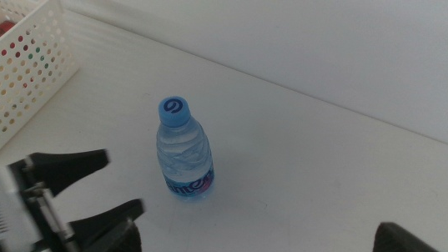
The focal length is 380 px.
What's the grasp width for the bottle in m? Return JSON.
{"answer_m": 0.061}
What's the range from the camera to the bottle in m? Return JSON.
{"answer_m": 0.432}
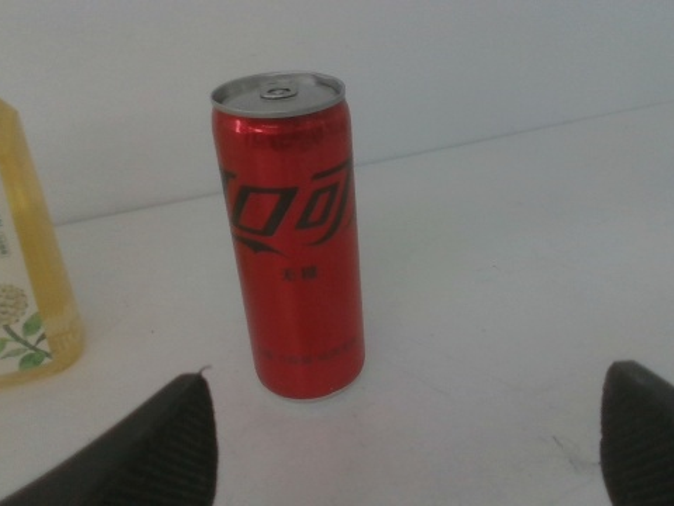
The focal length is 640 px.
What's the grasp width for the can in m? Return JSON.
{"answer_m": 0.052}
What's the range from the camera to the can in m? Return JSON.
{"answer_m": 0.258}
